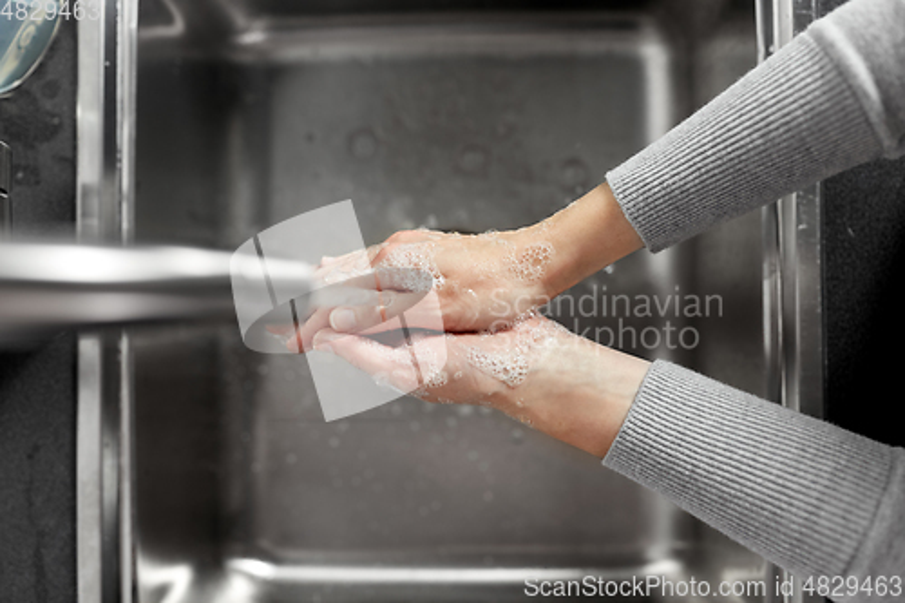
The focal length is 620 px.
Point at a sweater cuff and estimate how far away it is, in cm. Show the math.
Location: (752, 469)
Endpoints: (628, 415), (867, 524)
Apparent size = sqrt((867 - 628)^2 + (524 - 415)^2) = 263 px
Actual size ≈ 15.5 cm
Distance = focal length * actual size / apparent size = 620 * 15.5 / 263 = 36.5 cm
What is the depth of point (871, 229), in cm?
47.0
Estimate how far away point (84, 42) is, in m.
0.463
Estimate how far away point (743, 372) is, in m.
0.534
